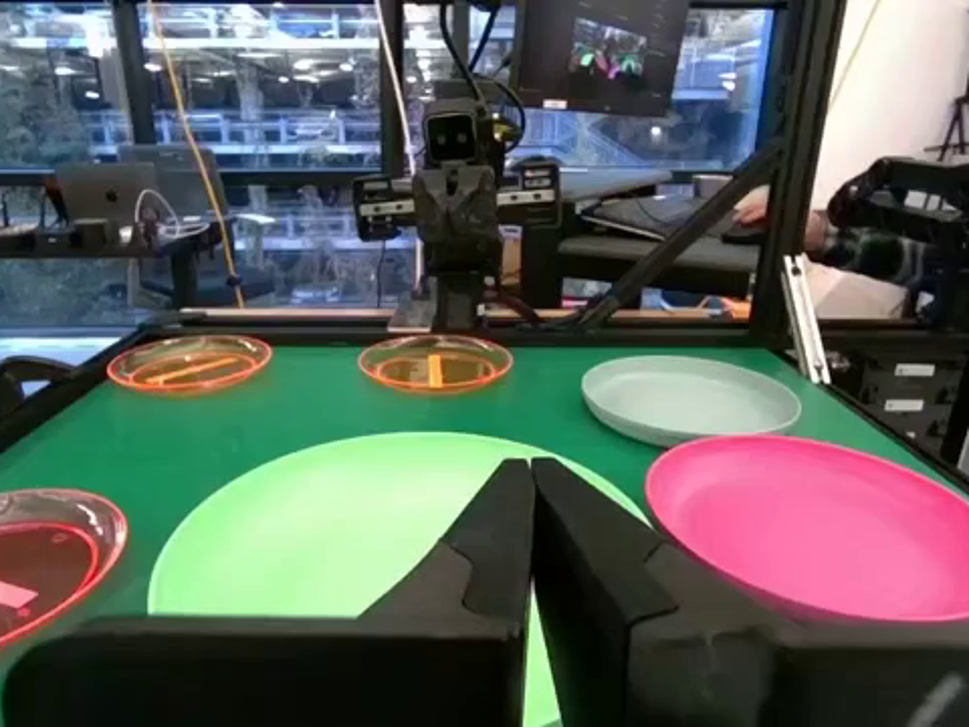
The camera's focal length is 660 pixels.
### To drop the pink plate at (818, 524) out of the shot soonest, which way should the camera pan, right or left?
left

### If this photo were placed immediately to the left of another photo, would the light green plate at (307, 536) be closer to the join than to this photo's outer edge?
no

